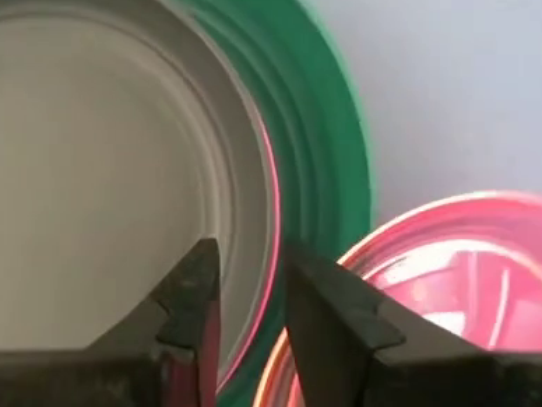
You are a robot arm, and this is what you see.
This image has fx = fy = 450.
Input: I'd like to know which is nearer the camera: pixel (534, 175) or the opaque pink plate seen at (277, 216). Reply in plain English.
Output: the opaque pink plate seen at (277, 216)
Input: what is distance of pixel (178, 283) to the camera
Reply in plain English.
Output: Roughly 80 millimetres.
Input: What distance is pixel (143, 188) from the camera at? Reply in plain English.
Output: About 179 millimetres from the camera.
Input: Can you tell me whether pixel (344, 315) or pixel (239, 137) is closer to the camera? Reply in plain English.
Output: The nearer one is pixel (344, 315).
